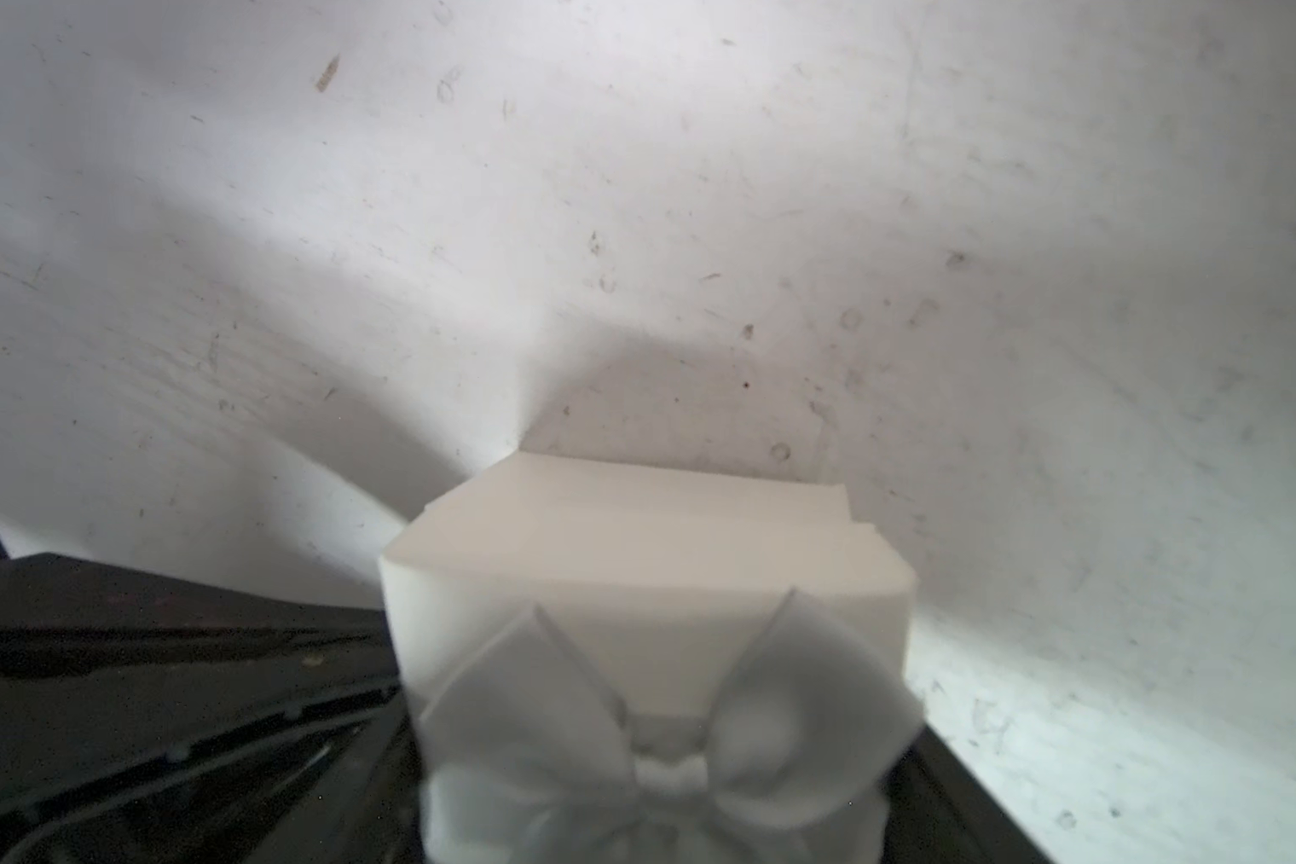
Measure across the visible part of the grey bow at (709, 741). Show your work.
Actual size: about 6.3 cm
Opposite edges: (422, 741), (911, 741)
Size in the image = 911 - 422 = 489 px
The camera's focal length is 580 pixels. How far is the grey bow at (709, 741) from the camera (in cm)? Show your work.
Distance from the camera = focal length * actual size / size in the image = 580 * 6.3 / 489 = 7.5 cm
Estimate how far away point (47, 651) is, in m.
0.09
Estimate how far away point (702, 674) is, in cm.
7.4
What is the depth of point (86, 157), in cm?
13.8
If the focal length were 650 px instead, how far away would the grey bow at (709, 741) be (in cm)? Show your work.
Distance from the camera = focal length * actual size / size in the image = 650 * 6.3 / 489 = 8.4 cm
